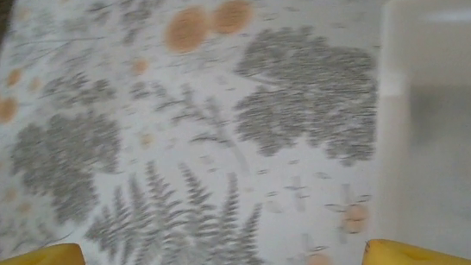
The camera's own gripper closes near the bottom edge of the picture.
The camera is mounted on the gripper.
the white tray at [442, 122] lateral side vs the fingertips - Right.
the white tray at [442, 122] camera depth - 179 mm.
